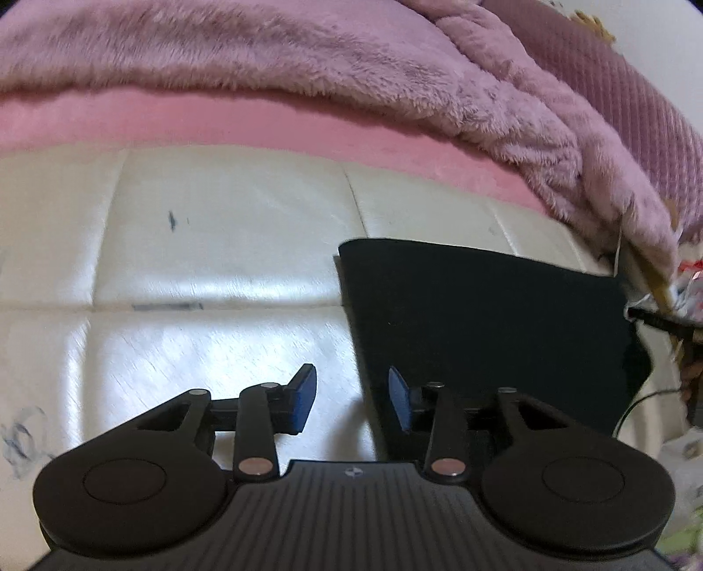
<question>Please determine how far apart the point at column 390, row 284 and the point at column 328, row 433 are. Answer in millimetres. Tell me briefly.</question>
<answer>Roughly 111 mm in a straight line.</answer>
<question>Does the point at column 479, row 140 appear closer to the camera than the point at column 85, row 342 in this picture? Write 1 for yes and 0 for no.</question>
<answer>0</answer>
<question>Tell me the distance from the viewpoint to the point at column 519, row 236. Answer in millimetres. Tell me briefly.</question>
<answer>Roughly 363 mm from the viewpoint.</answer>
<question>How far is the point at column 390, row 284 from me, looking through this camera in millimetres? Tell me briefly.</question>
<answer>Approximately 231 mm.</answer>
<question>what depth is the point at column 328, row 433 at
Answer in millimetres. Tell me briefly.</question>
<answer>The point at column 328, row 433 sits about 175 mm away.</answer>
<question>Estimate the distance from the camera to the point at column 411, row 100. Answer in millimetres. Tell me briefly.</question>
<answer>About 320 mm.</answer>
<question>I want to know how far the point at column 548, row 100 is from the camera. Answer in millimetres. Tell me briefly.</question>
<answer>I'd say 462 mm.</answer>
